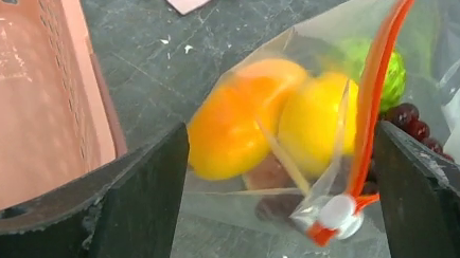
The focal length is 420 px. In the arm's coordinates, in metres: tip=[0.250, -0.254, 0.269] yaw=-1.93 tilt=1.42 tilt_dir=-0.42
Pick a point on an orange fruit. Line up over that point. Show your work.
Orange fruit: at (228, 142)
Where the gripper would land: (186, 240)
Error right in the image ≈ 0.011 m
Error up in the image ≈ 0.053 m
Image right, in the arm's axes = (cos(yaw), sin(yaw)) = (cos(-1.93), sin(-1.93)) = (-0.352, -0.936)
Image up, in the arm's axes = (-sin(yaw), cos(yaw)) = (0.936, -0.352)
Move = error right × image right + error up × image up = 0.011 × (-0.352, -0.936) + 0.053 × (0.936, -0.352) = (0.046, -0.029) m
New position = tip + move = (0.250, -0.254) + (0.046, -0.029) = (0.296, -0.283) m
Length of the move = √(0.046² + (-0.029)²) = 0.054 m
Lined up before the move (within 0.02 m)? 0.054 ≥ 0.02, so no
